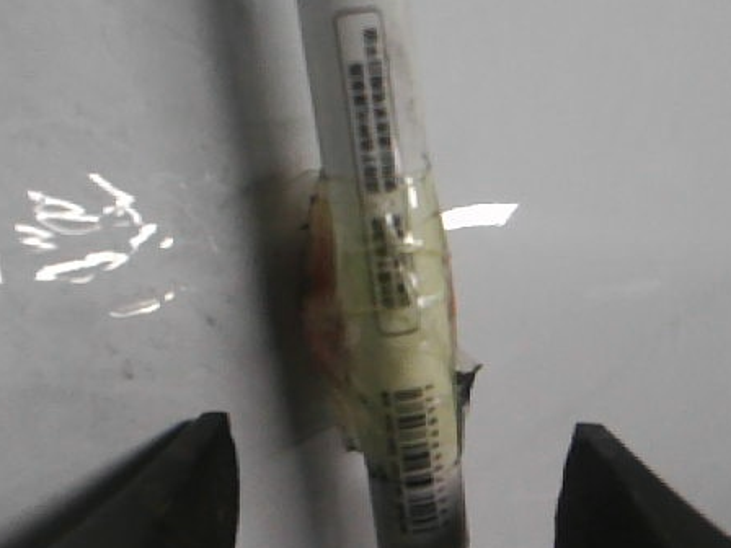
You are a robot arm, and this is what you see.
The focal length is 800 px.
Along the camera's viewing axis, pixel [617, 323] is 185 mm out.
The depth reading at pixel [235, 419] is 129 mm.
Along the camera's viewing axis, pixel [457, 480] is 122 mm out.
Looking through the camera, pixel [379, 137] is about 103 mm away.
